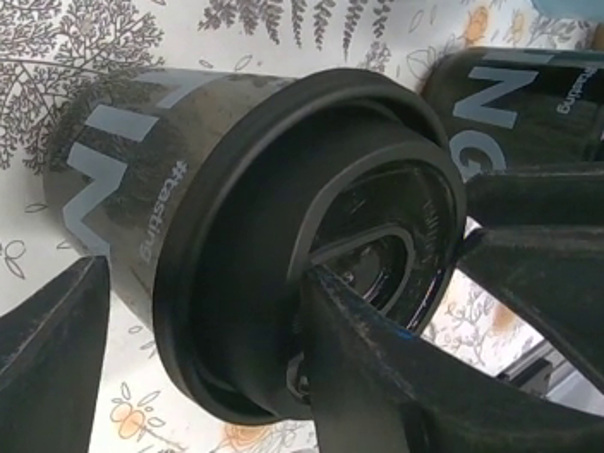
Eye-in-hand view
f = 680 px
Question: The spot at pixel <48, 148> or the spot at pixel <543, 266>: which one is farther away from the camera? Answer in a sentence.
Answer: It's the spot at pixel <48, 148>.

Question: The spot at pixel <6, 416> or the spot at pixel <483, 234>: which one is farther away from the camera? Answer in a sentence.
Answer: It's the spot at pixel <483, 234>.

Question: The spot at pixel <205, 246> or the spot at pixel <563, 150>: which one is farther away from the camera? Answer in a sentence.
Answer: It's the spot at pixel <563, 150>.

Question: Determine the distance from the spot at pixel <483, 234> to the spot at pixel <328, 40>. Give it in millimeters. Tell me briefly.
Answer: Close to 140 millimeters.

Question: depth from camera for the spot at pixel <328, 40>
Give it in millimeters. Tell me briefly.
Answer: 283 millimeters or so.

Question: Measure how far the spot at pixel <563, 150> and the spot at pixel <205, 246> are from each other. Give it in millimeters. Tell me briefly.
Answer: Best guess: 201 millimeters.

